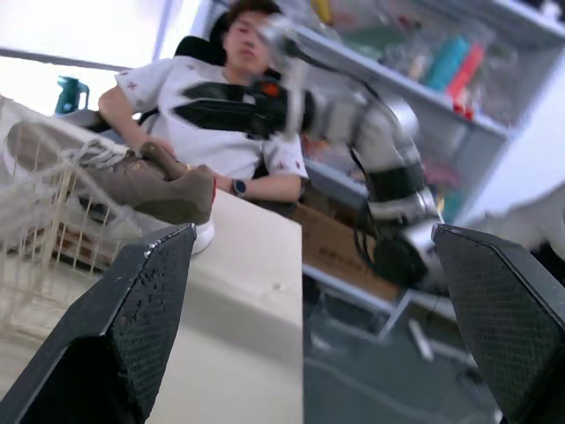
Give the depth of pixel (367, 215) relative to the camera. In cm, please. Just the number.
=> 42.2
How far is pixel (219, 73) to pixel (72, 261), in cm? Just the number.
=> 88.4
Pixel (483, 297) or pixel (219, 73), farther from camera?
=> pixel (219, 73)
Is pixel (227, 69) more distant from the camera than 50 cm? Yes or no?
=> Yes.
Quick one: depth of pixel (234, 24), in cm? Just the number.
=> 99.8
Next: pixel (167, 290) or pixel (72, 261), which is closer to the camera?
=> pixel (167, 290)
